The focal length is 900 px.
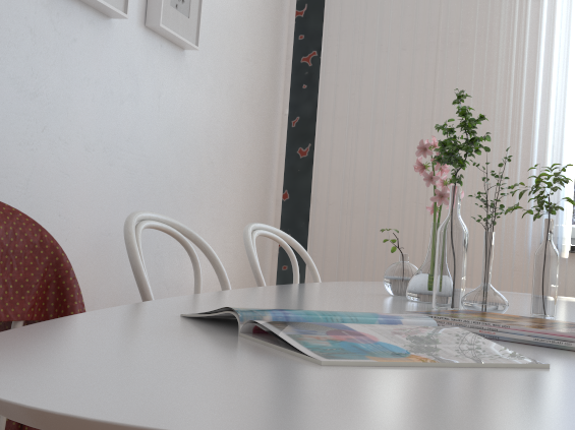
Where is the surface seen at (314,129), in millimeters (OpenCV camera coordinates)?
(117, -368, 3889)

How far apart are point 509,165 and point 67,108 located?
2029 mm

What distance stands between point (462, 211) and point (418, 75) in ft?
1.90

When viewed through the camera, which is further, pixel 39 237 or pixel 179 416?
pixel 39 237

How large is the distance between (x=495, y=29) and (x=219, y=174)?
130 centimetres

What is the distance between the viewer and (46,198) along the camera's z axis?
79.9 inches

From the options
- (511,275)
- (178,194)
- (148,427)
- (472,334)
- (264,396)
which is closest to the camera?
(148,427)

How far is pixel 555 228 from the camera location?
3540mm

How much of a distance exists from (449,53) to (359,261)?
92 cm

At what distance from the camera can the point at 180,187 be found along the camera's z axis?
2.82 m

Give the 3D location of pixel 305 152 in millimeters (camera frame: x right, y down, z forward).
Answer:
(78, -267, 3879)

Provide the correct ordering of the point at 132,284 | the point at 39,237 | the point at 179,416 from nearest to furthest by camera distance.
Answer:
1. the point at 179,416
2. the point at 39,237
3. the point at 132,284

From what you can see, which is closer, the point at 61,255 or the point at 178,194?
the point at 61,255

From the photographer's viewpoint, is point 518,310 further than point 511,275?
No

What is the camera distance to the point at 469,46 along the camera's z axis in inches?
144

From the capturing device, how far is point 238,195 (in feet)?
11.1

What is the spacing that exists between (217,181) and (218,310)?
2093 millimetres

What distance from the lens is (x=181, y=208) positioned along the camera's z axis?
284 cm

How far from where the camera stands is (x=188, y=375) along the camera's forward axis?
2.34 ft

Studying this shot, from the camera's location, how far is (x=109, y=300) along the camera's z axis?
2379 millimetres

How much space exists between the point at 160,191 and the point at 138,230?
0.89 m

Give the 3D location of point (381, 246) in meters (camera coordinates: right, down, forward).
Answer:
(0.38, 0.13, 3.71)

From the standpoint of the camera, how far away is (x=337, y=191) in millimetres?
3764
